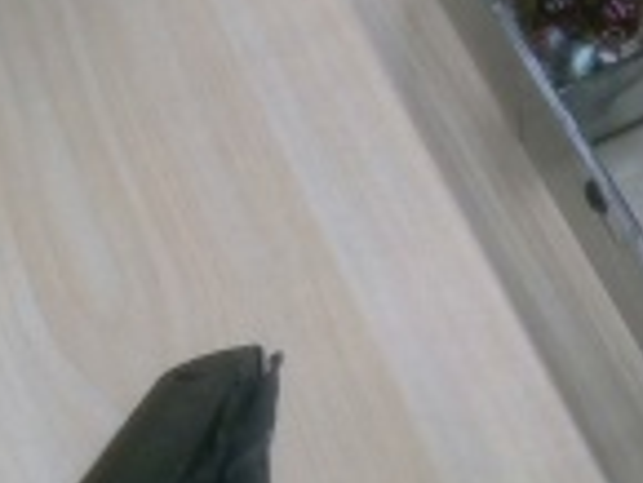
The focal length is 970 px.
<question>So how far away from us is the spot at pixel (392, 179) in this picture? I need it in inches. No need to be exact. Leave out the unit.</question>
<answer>8</answer>
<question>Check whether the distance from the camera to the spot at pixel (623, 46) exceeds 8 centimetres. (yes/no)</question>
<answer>yes</answer>
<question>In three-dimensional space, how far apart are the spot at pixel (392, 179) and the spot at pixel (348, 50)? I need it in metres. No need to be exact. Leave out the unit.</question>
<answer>0.03</answer>
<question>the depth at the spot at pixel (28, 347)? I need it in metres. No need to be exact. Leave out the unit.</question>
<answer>0.21</answer>
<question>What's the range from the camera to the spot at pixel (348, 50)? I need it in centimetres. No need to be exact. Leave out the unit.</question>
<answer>22</answer>
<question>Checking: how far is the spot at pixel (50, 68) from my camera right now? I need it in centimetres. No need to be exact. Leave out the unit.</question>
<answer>24</answer>
